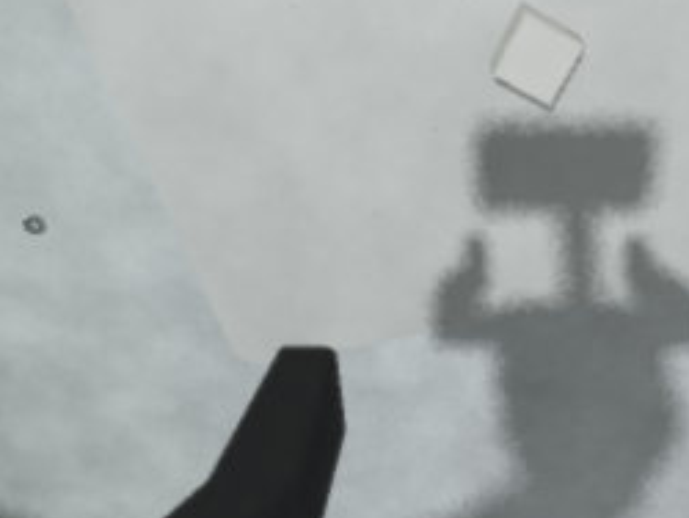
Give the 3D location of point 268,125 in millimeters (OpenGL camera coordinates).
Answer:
(-37, 71, -415)

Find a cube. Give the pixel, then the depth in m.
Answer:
(536, 53), 0.342 m

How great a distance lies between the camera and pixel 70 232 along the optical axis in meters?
0.464

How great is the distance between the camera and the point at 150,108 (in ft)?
1.382

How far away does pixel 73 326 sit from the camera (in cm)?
49.6

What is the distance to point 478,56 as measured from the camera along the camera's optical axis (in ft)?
1.245

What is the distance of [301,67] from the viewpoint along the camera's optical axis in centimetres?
39.8

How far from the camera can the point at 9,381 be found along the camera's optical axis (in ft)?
1.720

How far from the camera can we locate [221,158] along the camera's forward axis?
0.428 metres

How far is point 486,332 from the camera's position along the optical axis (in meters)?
0.454
